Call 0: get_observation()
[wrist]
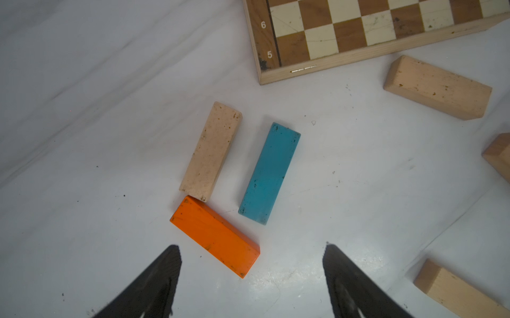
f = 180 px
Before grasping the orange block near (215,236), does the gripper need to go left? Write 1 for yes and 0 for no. 1
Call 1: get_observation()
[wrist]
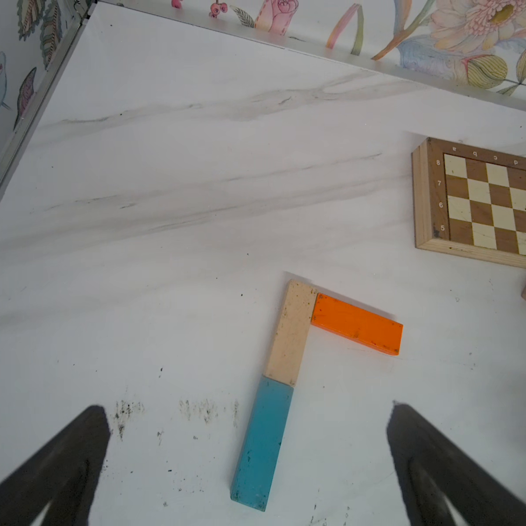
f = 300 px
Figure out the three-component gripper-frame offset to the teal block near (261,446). Right 1.0 centimeters, down 15.5 centimeters, forward 9.0 centimeters.
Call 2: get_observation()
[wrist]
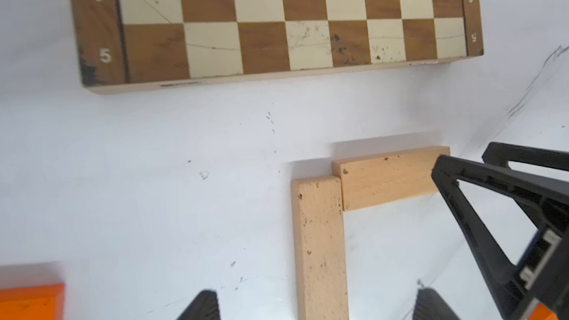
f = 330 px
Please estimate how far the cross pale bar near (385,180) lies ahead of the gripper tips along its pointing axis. 11.5 centimeters.
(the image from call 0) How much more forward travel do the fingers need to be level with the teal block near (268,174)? 8.3 centimeters.
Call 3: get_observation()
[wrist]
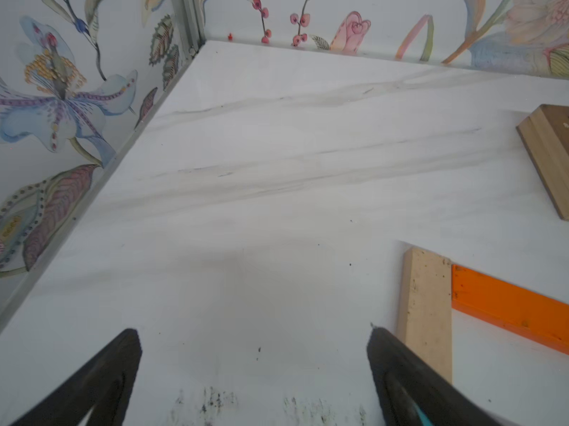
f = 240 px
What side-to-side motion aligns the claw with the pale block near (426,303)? Right 12.4 centimeters.
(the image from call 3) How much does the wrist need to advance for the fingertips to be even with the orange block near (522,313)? 5.6 centimeters.
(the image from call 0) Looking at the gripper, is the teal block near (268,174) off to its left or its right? Right.
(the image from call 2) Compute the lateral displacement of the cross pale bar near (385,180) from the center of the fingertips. Right 4.4 centimeters.
